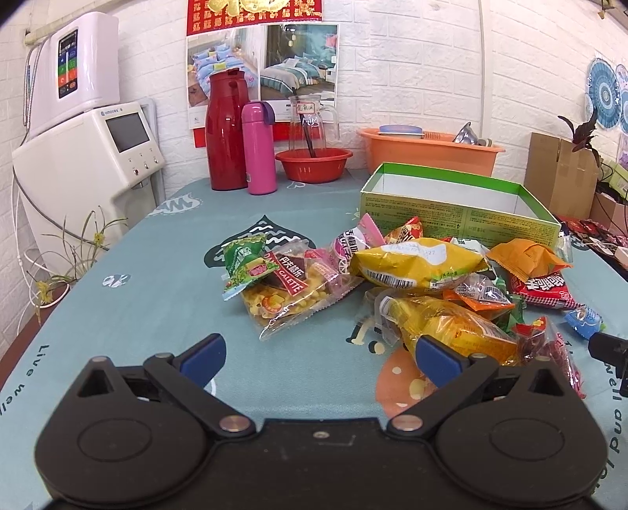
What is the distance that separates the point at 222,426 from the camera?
2.23 inches

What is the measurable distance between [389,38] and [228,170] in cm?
54.7

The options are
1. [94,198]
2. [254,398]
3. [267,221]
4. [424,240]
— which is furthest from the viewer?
[94,198]

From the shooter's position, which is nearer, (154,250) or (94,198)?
(154,250)

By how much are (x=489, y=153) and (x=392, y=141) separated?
213 millimetres

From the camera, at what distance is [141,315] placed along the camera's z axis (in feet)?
0.872

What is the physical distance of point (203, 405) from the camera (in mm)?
63

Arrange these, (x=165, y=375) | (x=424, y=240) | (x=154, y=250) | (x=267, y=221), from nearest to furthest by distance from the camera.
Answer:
(x=165, y=375), (x=424, y=240), (x=154, y=250), (x=267, y=221)

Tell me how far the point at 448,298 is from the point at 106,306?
0.363 metres

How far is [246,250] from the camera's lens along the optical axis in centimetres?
25.8

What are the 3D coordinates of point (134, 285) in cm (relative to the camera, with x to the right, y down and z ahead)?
(-23.5, 2.0, 31.4)

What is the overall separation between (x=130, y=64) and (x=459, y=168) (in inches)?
35.94

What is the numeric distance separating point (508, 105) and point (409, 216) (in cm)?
70.9

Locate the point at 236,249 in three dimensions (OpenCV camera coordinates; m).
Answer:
(-0.078, -0.018, 0.259)

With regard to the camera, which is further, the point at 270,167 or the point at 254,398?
the point at 270,167

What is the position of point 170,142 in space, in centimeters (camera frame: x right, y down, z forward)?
(-42.7, -35.6, 69.2)

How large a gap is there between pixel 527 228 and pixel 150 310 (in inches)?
17.68

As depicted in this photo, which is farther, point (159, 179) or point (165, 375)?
point (159, 179)

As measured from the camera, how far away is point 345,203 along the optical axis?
0.517 metres

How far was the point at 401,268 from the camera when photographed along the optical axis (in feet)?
0.686

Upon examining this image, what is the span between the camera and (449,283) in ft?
0.671

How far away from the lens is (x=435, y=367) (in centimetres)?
10.8

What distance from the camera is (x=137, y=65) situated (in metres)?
0.551
